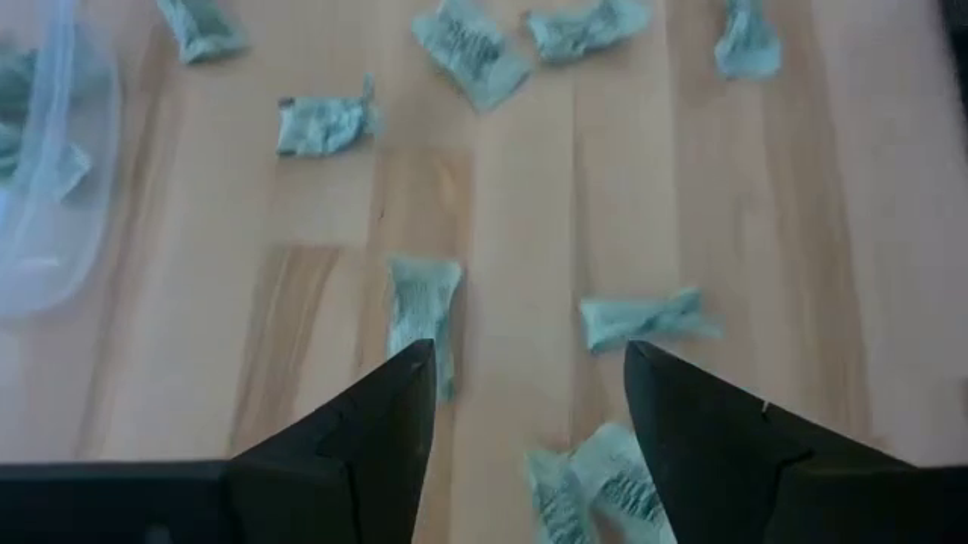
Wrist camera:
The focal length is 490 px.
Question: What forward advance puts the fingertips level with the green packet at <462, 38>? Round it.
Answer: about 15 cm

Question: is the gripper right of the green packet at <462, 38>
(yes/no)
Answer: yes

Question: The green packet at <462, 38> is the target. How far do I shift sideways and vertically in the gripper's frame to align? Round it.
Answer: 2 cm left; 8 cm up

